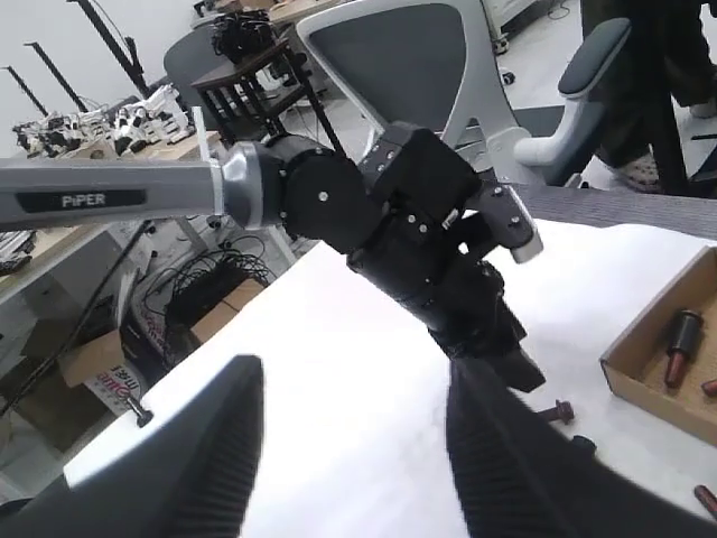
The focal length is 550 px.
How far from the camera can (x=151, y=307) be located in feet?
7.929

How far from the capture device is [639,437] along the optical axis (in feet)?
1.361

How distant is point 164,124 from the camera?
1.956 meters

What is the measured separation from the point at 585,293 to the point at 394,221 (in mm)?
278

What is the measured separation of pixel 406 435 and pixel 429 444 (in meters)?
0.027

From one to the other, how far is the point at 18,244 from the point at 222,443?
6.509 feet

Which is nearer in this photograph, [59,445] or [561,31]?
[59,445]

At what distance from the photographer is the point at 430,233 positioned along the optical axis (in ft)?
1.250

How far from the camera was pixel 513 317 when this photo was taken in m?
0.426

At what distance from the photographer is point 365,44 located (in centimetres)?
116.5

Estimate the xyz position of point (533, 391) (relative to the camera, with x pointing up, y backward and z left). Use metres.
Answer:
(-0.130, -0.488, -0.154)

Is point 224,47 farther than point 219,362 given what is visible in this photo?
Yes

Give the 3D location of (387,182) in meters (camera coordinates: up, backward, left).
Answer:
(0.042, -0.368, -0.018)

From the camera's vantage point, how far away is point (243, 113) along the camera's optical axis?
2260mm

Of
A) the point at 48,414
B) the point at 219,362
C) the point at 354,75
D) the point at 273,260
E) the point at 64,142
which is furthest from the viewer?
the point at 64,142

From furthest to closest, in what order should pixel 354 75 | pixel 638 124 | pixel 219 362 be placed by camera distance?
pixel 638 124 > pixel 354 75 > pixel 219 362

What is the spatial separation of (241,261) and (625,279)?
1.875 meters

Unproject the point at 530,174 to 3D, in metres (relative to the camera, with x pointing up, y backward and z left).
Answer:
(0.160, -1.261, -0.391)

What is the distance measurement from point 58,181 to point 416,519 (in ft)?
1.172

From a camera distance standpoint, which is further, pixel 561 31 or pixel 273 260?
pixel 561 31

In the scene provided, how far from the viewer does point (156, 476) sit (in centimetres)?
7.1

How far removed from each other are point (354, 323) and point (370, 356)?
2.84 inches

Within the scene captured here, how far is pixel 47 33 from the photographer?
3435 millimetres
